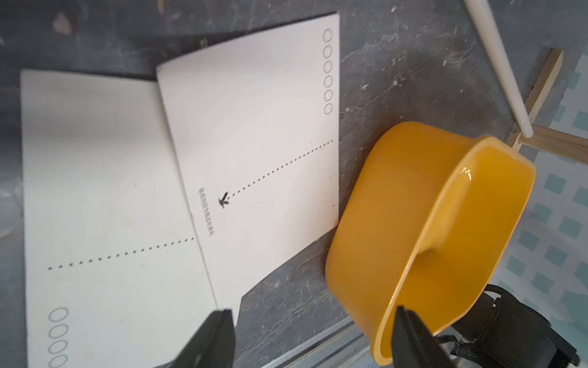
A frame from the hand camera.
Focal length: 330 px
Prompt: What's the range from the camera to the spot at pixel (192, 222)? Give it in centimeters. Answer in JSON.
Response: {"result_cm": 16.5}

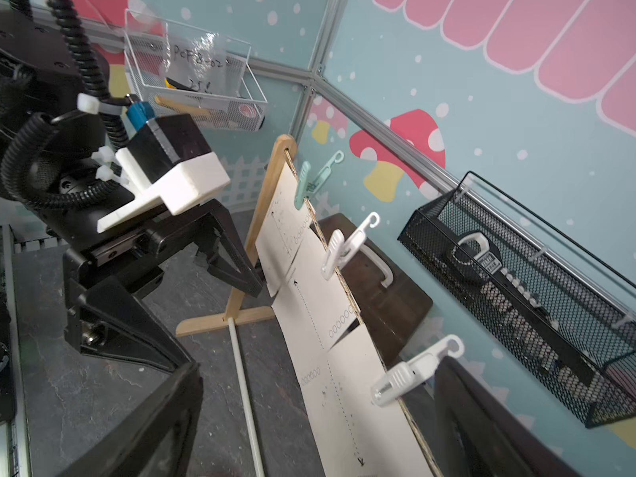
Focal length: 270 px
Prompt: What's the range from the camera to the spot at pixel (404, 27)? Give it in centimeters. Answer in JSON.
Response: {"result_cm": 60.6}

